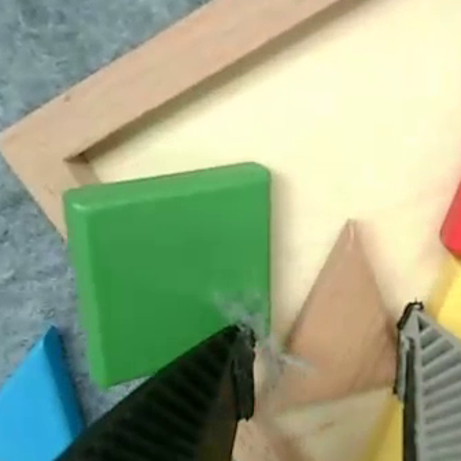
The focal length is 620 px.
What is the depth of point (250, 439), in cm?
13.7
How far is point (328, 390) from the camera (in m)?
0.132
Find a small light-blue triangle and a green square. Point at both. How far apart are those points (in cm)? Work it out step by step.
Small light-blue triangle: at (28, 413), depth ≈ 13.4 cm
Green square: at (170, 268), depth ≈ 11.0 cm
Gap across the image ≈ 4.7 cm
Depth gap = 13.4 - 11.0 = 2.4 cm
Straight-line distance = sqrt(gap across the image^2 + depth gap^2) = sqrt(4.7^2 + 2.4^2) = 5.3 cm
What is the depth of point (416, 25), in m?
0.106
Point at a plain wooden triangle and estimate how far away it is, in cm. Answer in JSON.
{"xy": [338, 309], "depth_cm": 12.3}
